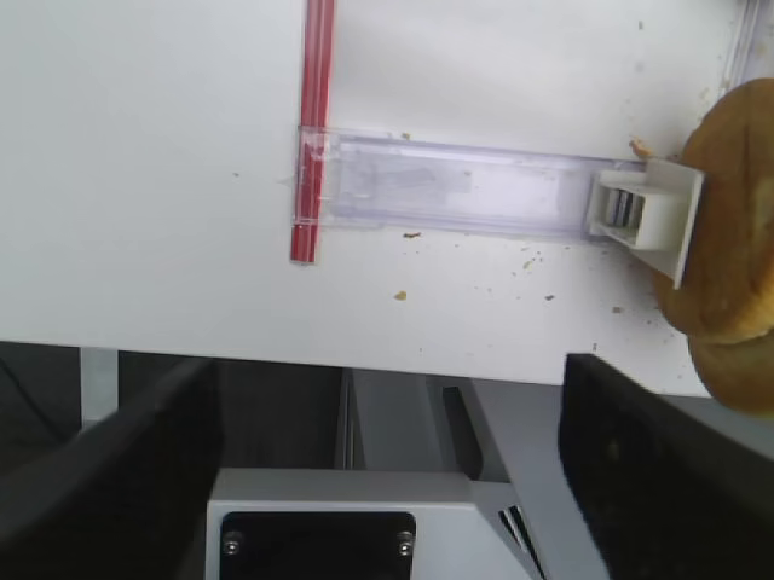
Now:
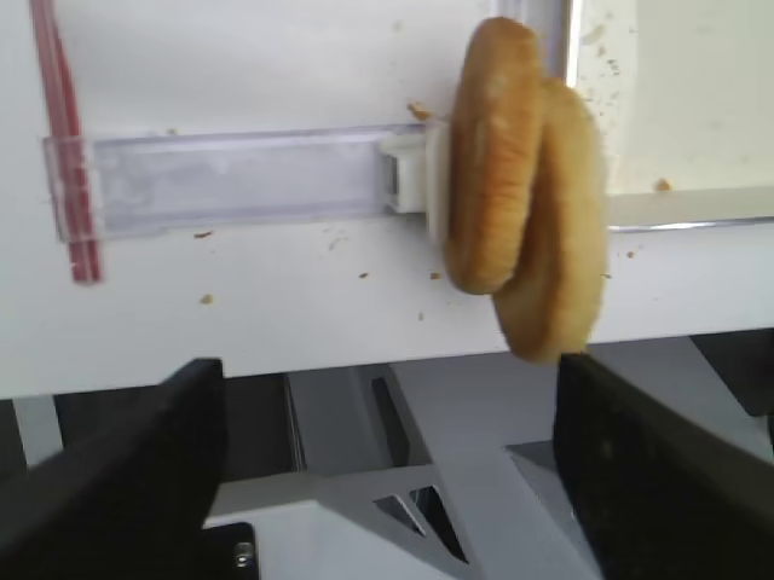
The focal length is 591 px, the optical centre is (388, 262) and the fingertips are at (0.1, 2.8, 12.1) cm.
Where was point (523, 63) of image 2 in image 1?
out of view
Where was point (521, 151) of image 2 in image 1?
out of view
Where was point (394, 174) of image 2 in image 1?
[625, 209]
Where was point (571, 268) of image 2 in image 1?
out of view
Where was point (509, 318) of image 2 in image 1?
[724, 369]
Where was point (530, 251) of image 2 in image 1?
out of view
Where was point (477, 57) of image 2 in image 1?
[755, 114]
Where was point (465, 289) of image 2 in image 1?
[700, 335]
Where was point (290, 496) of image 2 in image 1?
[449, 495]
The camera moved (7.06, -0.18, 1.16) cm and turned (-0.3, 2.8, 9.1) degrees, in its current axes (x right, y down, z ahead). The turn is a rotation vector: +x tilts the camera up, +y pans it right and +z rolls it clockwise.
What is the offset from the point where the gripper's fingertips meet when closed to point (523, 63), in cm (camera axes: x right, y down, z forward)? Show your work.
Same point in image 1: out of view, so can't triangulate
Estimated depth ~ 15.6 cm
Right of the camera = (x - centre x) * depth / focal length = (523 - 388) * 15.6 / 591 = 3.6 cm
Down from the camera = (y - centre y) * depth / focal length = (63 - 262) * 15.6 / 591 = -5.3 cm
From the fingertips = (right, down, depth) - fingertips = (3.6, -5.3, 15.6) - (0.1, 2.8, 12.1) = (3.5, -8.1, 3.5) cm
Between the fingers? no
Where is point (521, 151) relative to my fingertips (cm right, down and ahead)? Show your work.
Same point in image 1: out of view, so can't triangulate
Estimated depth ~ 15.3 cm
Right of the camera = (x - centre x) * depth / focal length = (521 - 388) * 15.3 / 591 = 3.4 cm
Down from the camera = (y - centre y) * depth / focal length = (151 - 262) * 15.3 / 591 = -2.9 cm
From the fingertips = (right, down, depth) - fingertips = (3.4, -2.9, 15.3) - (0.1, 2.8, 12.1) = (3.3, -5.7, 3.2) cm
Between the fingers? no
